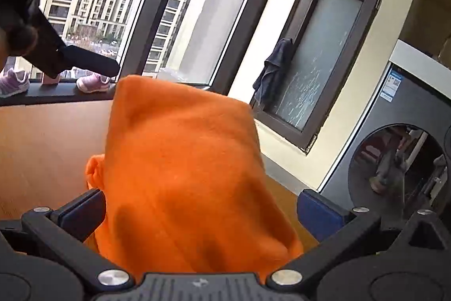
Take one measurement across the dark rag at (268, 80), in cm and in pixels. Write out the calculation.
True size ≈ 40.8 cm
Endpoints: (258, 104), (287, 38)
Size in the image = √((287 − 258)² + (104 − 38)²) = 72 px
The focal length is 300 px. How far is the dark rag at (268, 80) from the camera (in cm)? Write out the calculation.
Depth = focal length × true size / size in the image = 300 × 40.8 / 72 = 170.0 cm
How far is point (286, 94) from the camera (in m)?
1.641
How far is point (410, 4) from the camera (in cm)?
110.1
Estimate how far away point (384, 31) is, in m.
1.219
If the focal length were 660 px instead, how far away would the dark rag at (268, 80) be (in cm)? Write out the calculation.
Depth = focal length × true size / size in the image = 660 × 40.8 / 72 = 374.0 cm
